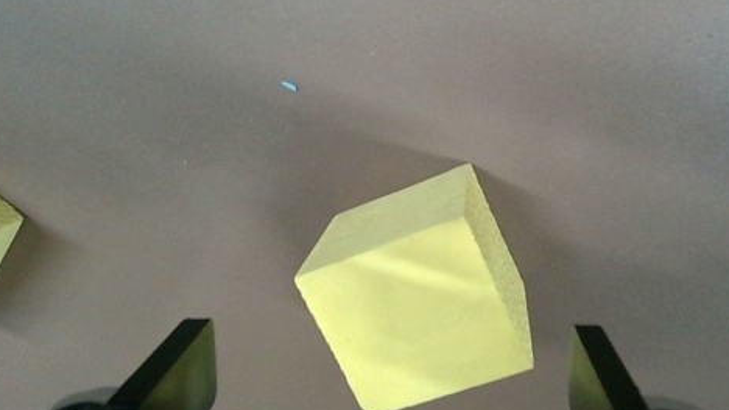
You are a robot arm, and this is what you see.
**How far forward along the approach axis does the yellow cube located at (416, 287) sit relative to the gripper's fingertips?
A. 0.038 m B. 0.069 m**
A

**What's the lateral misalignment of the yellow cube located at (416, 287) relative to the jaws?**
0.005 m right

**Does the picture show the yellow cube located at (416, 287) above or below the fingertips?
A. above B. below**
A

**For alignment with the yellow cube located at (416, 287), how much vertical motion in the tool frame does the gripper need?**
0.005 m up

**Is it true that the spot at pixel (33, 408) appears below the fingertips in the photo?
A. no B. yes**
B

